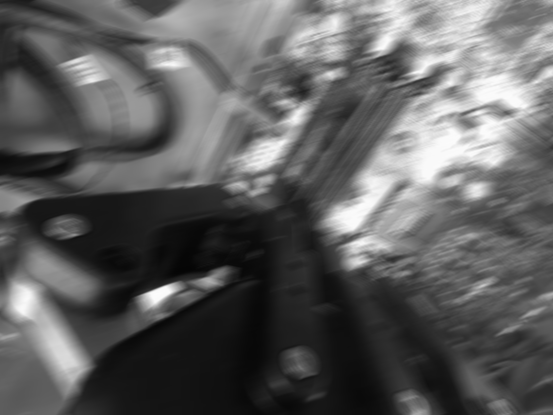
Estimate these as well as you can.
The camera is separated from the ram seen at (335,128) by 16.2 cm.
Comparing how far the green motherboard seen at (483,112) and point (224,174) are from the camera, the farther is point (224,174).
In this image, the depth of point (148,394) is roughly 5.3 cm.
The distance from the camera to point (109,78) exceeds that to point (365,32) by 2.4 cm.
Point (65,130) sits 19.5 cm from the camera.
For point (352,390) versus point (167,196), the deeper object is point (167,196).
